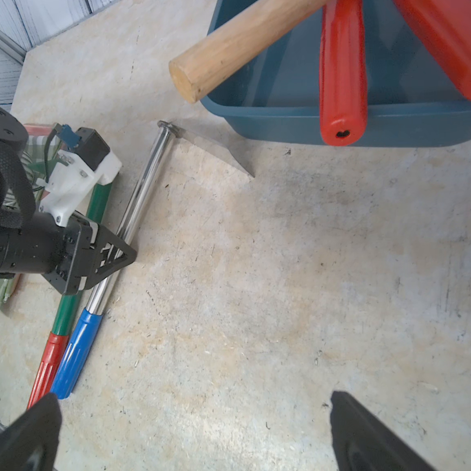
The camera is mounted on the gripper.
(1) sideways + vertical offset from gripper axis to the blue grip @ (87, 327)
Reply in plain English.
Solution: Shift 13.9 cm to the left and 15.4 cm down.
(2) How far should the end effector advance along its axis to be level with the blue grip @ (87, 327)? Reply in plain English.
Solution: Roughly 19.6 cm.
